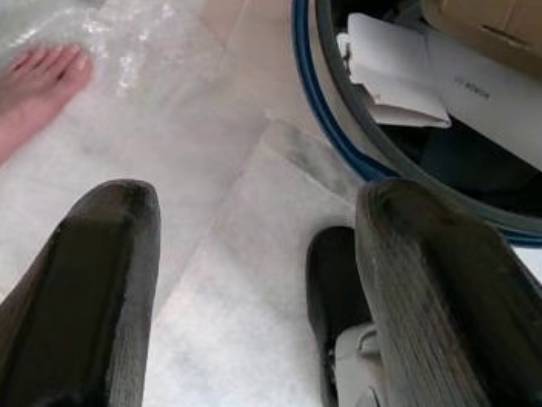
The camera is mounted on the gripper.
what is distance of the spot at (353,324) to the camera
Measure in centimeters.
52.8 centimeters

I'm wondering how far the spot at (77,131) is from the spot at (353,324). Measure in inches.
13.8 inches

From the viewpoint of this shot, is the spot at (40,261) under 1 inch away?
no

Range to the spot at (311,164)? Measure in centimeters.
63.9 centimeters

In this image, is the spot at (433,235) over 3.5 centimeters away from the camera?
yes

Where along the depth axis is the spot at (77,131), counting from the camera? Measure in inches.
25.9 inches

